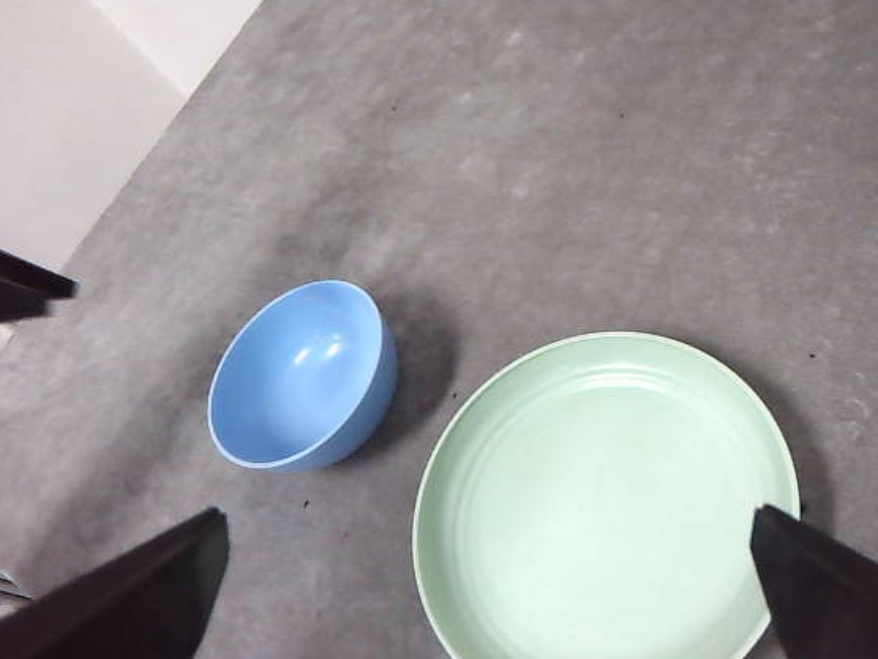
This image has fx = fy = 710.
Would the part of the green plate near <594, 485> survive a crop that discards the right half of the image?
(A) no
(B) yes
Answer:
(A) no
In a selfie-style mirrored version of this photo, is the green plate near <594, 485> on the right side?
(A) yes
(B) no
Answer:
(B) no
